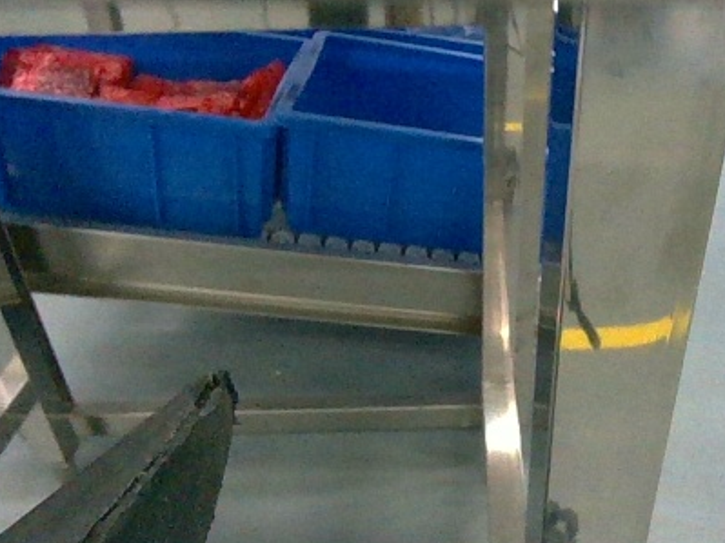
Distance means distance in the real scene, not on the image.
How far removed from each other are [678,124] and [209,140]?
2.623ft

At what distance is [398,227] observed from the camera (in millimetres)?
971

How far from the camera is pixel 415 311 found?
3.167 feet

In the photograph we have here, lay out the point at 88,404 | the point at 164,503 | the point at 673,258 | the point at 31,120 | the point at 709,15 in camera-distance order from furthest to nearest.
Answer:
1. the point at 88,404
2. the point at 31,120
3. the point at 673,258
4. the point at 709,15
5. the point at 164,503

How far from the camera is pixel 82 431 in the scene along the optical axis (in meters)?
1.06

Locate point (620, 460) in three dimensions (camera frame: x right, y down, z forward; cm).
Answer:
(7.7, 5.6, 21.2)

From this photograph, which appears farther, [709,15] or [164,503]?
[709,15]

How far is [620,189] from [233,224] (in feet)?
2.76

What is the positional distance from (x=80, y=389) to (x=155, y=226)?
0.35m

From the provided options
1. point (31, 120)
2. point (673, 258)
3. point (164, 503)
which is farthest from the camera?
point (31, 120)

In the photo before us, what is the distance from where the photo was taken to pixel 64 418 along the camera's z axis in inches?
39.41

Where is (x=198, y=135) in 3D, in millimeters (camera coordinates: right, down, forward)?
(-194, -164, 899)

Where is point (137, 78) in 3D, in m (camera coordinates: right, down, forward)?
(-0.334, -0.290, 1.128)

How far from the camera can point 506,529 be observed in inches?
26.67

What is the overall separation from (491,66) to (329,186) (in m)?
0.30

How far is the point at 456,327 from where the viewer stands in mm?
972

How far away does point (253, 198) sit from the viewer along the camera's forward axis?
94.9 cm

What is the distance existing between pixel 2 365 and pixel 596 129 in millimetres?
909

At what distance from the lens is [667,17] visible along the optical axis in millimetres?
142

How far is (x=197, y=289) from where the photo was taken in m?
0.97

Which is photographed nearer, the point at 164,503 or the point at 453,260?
the point at 164,503

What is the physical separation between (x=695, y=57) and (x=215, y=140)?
80.3 cm

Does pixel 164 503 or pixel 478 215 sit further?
pixel 478 215
